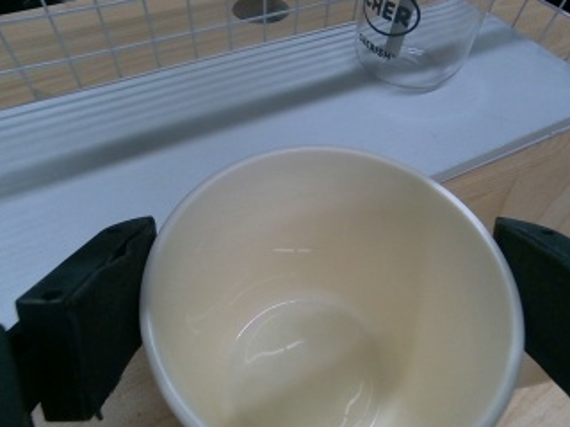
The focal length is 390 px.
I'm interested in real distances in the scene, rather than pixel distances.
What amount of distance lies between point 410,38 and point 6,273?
0.766ft

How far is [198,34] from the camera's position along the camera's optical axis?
296 millimetres

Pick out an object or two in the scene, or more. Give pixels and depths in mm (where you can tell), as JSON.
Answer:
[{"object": "clear glass", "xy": [412, 40]}, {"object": "cream cup", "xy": [330, 294], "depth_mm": 133}]

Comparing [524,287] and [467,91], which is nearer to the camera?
[524,287]

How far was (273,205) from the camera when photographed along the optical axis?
0.353 feet

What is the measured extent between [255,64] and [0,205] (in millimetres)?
169

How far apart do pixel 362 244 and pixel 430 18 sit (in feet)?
0.51

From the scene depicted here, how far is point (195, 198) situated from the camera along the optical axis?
0.299ft

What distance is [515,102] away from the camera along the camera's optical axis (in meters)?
0.25

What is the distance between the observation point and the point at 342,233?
0.12 meters

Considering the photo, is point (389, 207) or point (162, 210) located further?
point (162, 210)

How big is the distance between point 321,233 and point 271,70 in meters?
0.17

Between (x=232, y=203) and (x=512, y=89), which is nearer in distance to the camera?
(x=232, y=203)

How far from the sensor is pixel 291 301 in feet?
0.44

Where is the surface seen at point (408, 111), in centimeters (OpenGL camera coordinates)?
(7.6, 6.3, -23.8)

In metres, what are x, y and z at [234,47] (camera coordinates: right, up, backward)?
(-0.037, 0.122, -0.283)

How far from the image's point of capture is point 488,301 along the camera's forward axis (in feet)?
0.28

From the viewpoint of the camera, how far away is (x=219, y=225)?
9.9 centimetres
